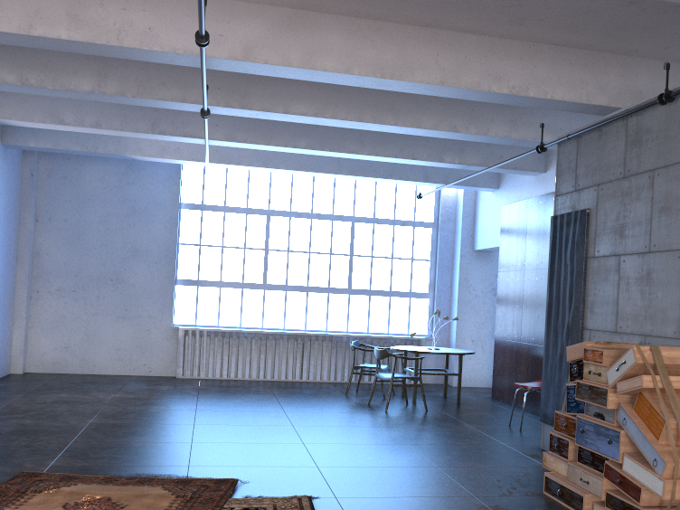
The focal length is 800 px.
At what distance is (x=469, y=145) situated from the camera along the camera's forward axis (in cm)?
1125

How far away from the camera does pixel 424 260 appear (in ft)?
48.7

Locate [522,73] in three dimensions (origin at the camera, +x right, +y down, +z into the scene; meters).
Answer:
(1.68, -1.67, 7.37)

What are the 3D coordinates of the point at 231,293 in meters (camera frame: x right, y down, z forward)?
(-1.89, 0.68, 14.30)

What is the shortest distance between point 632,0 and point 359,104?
348 centimetres

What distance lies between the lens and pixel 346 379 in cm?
1420

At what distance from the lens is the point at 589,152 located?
25.5 ft

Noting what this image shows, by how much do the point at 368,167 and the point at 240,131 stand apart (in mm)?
2869

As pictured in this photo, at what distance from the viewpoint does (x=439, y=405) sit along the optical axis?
11.6 metres

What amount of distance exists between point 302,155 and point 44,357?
5.44 meters

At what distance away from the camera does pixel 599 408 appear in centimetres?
575

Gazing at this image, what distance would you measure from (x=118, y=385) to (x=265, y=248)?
140 inches

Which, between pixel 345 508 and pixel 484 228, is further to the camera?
pixel 484 228

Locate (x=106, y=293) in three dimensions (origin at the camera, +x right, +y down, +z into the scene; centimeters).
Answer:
(-391, 66, 1387)

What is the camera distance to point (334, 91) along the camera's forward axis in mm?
8956

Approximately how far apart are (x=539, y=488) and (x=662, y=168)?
285 centimetres

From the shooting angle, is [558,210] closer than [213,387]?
Yes

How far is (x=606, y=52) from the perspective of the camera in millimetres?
7506

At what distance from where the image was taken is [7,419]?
8.98m

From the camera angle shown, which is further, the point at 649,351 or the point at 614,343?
the point at 614,343

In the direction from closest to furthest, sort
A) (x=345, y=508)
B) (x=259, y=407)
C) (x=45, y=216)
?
(x=345, y=508), (x=259, y=407), (x=45, y=216)

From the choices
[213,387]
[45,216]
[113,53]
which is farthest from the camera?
[45,216]

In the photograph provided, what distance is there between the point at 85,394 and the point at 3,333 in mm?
2410
